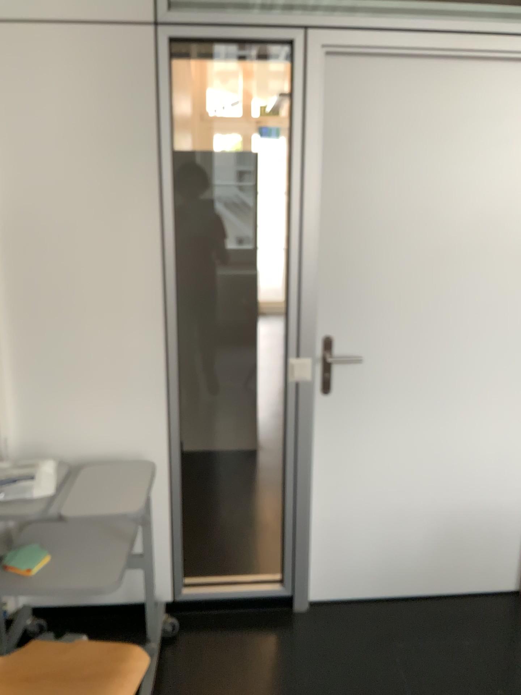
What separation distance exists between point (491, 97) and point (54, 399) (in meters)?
1.84

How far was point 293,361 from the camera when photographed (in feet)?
7.02

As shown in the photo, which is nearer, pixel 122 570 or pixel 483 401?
pixel 122 570

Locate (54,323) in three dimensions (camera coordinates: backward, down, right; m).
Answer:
(-2.03, -0.06, -0.71)

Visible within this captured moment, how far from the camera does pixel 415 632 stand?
2.26 meters

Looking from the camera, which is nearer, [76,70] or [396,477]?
[76,70]

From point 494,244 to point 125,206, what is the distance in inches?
51.6

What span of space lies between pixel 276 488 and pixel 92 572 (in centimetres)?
169

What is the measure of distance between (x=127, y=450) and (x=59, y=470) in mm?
290

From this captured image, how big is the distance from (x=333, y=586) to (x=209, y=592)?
51cm

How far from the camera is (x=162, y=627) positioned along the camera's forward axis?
2.24m

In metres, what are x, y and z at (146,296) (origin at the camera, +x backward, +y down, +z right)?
(-2.04, -0.15, -0.39)

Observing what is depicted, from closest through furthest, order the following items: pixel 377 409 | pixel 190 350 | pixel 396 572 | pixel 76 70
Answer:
pixel 76 70
pixel 377 409
pixel 396 572
pixel 190 350

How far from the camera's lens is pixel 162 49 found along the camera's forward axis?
1854 mm

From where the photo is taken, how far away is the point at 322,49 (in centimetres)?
190

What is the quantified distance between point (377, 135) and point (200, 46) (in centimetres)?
65

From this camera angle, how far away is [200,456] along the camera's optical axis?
12.4 ft

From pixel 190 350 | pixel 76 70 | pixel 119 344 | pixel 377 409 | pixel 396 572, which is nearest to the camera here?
pixel 76 70

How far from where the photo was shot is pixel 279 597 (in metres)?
2.38

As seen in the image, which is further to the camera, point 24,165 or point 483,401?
point 483,401

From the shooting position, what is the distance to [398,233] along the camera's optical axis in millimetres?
2094

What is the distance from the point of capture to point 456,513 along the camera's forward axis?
7.81ft

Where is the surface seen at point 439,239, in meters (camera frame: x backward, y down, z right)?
(-2.11, -0.36, 0.65)
